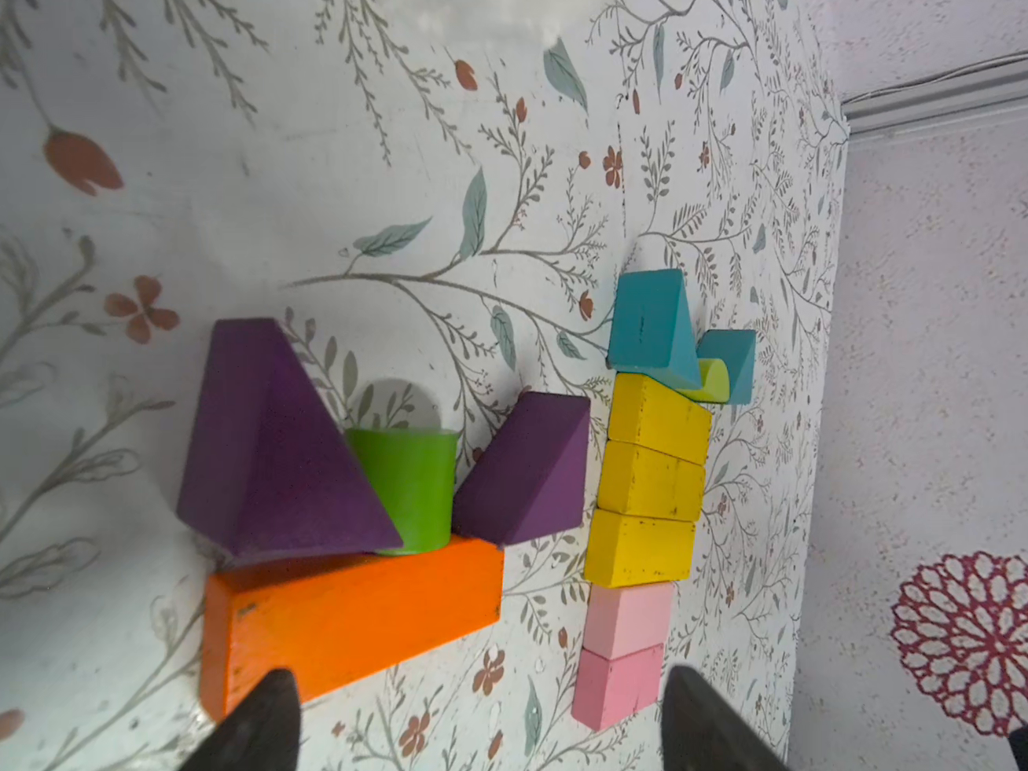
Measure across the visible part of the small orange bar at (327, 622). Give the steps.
Physical size ~ 8.0 cm
Opposite edges: (203, 650), (502, 585)
Size in pixels = sqrt((502 - 203)**2 + (650 - 585)**2) = 306 px
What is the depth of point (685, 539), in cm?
26.7
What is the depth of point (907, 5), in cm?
47.2
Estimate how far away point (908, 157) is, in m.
0.59
